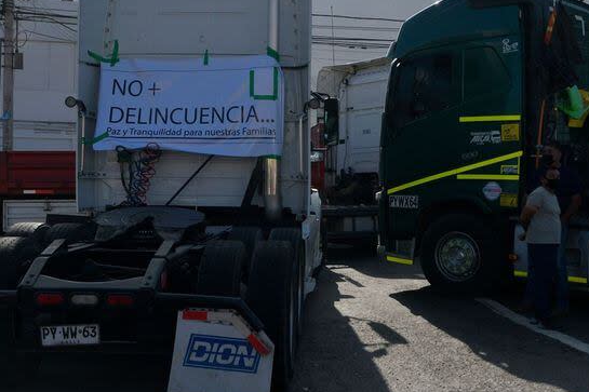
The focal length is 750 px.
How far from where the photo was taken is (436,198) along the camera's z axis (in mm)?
9083

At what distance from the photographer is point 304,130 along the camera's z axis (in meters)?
7.57

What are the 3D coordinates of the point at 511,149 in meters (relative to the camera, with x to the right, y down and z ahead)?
(2.47, -0.53, 8.38)

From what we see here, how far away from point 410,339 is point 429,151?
2.86 meters

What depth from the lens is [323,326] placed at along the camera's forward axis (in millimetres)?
7620

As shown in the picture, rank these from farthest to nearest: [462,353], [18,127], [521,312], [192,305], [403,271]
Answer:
[18,127], [403,271], [521,312], [462,353], [192,305]

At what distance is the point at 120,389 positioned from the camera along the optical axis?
18.0ft

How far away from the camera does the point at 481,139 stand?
28.3 feet

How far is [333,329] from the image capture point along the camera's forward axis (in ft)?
24.5

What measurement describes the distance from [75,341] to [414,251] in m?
5.66

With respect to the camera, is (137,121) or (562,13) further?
(562,13)

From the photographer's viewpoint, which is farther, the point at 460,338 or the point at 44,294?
the point at 460,338

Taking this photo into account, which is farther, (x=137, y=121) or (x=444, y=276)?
(x=444, y=276)

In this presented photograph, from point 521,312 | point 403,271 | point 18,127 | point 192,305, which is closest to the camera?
point 192,305

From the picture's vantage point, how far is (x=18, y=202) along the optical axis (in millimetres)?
13939

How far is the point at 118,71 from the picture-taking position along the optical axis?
7469 millimetres

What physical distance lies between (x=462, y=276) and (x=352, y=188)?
6.34m

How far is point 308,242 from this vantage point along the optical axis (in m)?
7.92

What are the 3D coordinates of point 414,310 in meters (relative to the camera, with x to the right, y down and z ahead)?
(1.37, 1.31, 8.49)

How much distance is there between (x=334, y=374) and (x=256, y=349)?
5.07 ft

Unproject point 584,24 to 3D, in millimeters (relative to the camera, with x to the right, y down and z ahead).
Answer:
(3836, -2276, 9681)

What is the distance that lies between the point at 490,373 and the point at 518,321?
2.04 metres

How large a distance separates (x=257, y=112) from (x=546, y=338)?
3506mm
